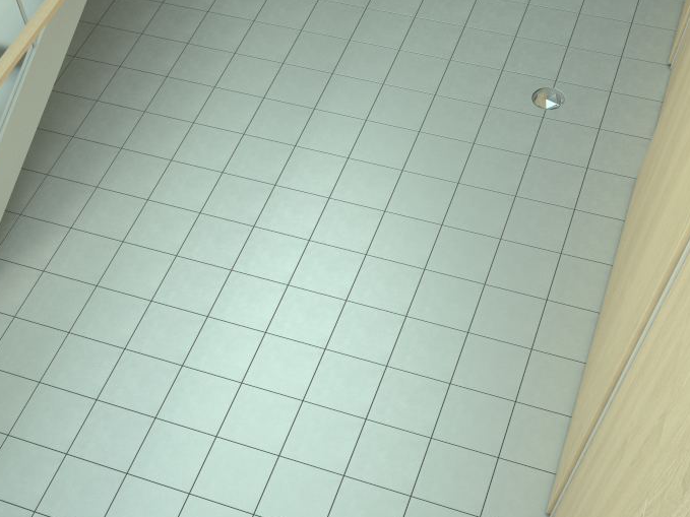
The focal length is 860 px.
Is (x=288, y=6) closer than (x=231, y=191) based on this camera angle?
No

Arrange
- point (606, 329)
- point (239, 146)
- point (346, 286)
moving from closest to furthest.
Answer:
1. point (606, 329)
2. point (346, 286)
3. point (239, 146)

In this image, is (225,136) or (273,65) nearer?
(225,136)

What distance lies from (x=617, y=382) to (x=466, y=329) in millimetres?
1519

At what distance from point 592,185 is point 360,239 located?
1327mm

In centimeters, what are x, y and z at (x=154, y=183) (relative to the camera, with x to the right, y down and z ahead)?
(-109, -41, 513)

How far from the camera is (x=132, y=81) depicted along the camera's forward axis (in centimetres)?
570

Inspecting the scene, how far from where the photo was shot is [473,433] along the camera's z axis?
4039mm

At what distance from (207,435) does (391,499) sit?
0.93m

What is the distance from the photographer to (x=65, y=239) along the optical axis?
16.0 feet

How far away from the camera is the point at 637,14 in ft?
19.8

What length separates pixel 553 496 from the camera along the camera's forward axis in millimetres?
3651

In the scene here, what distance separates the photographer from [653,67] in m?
5.70

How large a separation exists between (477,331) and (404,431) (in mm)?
688

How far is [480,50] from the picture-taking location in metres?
5.84

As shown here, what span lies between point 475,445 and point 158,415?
5.01 ft

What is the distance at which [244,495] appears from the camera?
3821mm

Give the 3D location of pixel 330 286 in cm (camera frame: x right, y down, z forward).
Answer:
(-7, 15, 463)

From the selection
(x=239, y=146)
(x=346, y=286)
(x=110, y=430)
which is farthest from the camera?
(x=239, y=146)

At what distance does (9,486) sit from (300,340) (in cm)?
158

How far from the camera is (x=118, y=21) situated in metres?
6.08

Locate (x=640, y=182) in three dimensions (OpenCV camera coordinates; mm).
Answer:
(1479, -350, 4665)

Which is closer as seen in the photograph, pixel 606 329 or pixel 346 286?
pixel 606 329
